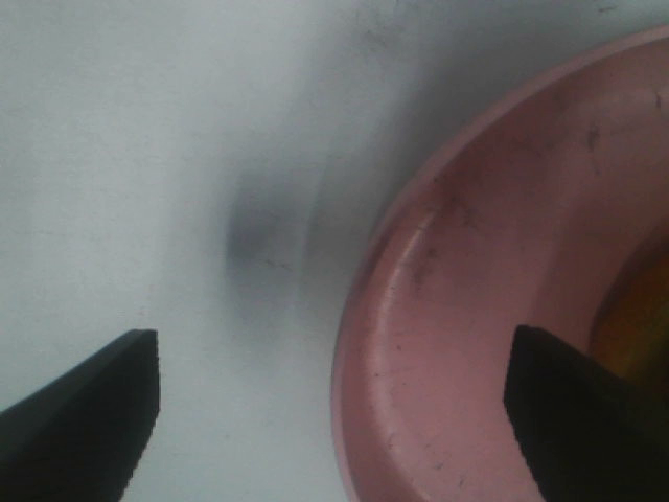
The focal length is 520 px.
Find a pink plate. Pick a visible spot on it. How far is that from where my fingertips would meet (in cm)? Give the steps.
Where the fingertips would meet: at (335, 366), depth ≈ 12.0 cm
Pink plate: at (516, 229), depth ≈ 16.8 cm
Ahead = object depth - fingertip depth = 16.8 - 12.0 = 4.8 cm
Right of the fingertips ≈ 5.8 cm
Down from the fingertips ≈ -3.2 cm
Total distance = sqrt(ahead^2 + right^2 + down^2) = sqrt(4.8^2 + 5.8^2 + (-3.2)^2) = 8.2 cm
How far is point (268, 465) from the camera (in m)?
0.19
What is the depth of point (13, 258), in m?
0.16
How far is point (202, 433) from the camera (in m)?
0.18
